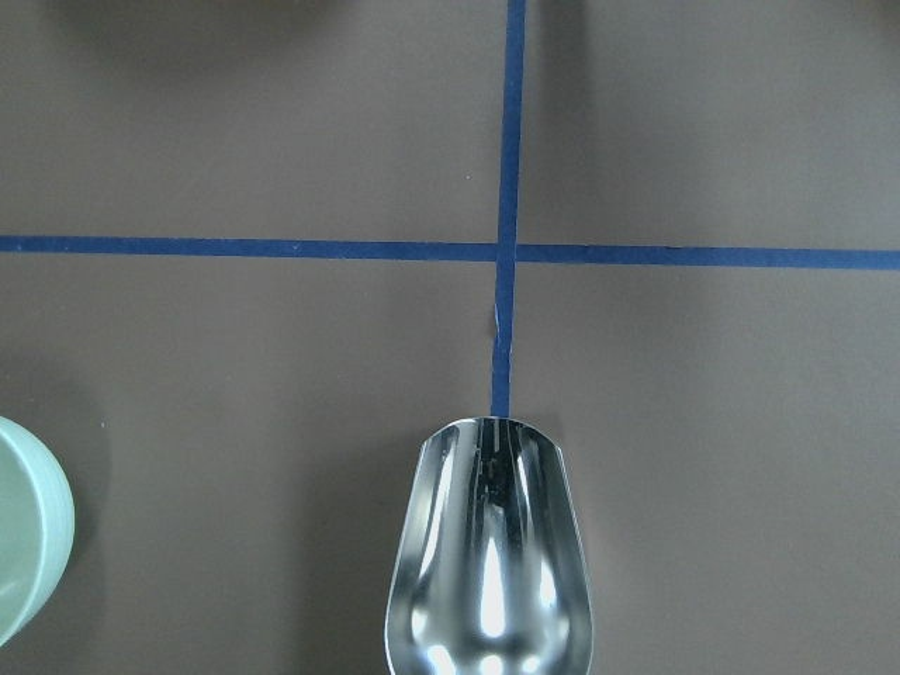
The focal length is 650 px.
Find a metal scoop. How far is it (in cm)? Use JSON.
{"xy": [488, 587], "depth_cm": 31.6}
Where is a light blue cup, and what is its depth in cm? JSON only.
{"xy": [38, 470], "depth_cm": 34.2}
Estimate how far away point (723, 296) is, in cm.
34.2
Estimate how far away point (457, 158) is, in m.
0.362
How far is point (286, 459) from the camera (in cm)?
36.2
